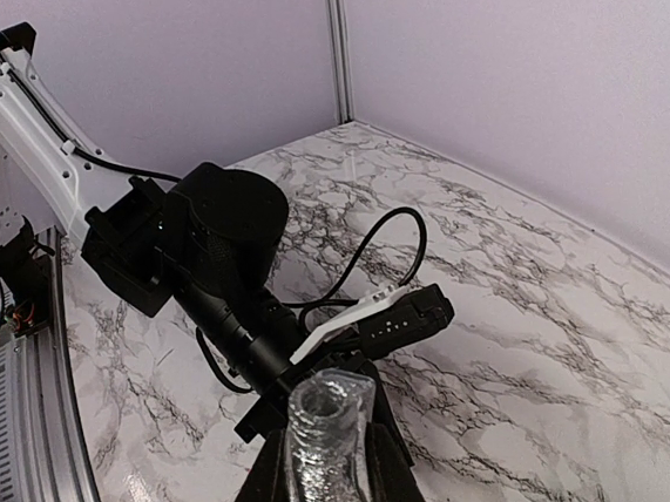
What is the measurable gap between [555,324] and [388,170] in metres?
0.417

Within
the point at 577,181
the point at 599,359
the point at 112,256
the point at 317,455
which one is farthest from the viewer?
the point at 577,181

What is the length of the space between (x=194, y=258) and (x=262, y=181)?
6.2 centimetres

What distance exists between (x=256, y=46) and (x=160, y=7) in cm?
22.9

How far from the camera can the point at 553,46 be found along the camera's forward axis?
1.592 feet

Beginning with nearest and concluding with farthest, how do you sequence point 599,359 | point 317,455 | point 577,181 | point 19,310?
point 317,455, point 599,359, point 19,310, point 577,181

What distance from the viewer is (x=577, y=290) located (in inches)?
17.56

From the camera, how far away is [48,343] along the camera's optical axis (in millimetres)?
448

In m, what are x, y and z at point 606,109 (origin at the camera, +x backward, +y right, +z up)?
(-0.463, 0.386, 0.197)

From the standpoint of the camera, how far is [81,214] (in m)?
0.243

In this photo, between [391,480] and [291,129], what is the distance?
0.936 m

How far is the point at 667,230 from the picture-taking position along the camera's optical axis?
1.461 ft

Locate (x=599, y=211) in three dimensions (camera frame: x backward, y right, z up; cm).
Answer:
(-54.0, 41.2, 5.9)

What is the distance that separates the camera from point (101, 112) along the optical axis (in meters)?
0.654

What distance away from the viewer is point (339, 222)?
608mm

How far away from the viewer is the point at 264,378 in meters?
0.247

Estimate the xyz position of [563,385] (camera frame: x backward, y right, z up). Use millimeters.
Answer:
(-350, 231, -136)

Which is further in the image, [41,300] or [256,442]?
[41,300]

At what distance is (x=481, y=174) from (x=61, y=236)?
80.2cm

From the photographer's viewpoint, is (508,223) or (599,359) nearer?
(599,359)

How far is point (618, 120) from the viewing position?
1.479ft

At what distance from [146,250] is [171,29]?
0.611 m

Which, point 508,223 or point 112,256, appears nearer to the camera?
point 112,256
